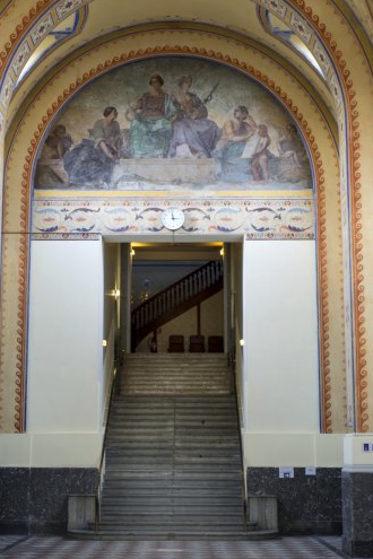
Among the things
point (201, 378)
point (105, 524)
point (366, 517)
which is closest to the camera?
point (366, 517)

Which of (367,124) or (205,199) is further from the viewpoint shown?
(205,199)

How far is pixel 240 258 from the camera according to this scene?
66.6 ft

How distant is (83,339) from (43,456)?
2.14m

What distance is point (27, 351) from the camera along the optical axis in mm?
16341

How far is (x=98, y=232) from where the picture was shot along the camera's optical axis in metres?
16.7

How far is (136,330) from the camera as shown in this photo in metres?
27.4

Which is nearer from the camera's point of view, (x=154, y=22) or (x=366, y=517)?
(x=366, y=517)

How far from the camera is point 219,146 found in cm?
1703

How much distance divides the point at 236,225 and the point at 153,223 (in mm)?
1508

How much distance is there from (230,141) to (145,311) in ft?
37.6

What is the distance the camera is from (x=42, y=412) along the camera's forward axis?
16.2 meters

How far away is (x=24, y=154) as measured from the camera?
1678cm

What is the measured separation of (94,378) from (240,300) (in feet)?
16.2

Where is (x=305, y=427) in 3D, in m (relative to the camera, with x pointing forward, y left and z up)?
(16.22, -2.07, -2.58)

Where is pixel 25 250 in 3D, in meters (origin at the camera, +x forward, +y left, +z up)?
(16.55, 2.88, 0.53)

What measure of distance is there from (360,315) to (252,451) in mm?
3810

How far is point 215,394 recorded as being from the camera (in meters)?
20.5

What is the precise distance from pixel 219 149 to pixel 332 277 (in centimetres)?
311

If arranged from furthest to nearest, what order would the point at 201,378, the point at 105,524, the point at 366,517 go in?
the point at 201,378
the point at 105,524
the point at 366,517

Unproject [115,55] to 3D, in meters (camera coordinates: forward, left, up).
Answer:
(17.11, 1.31, 4.15)

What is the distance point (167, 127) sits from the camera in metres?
17.1

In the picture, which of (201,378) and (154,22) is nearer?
(154,22)
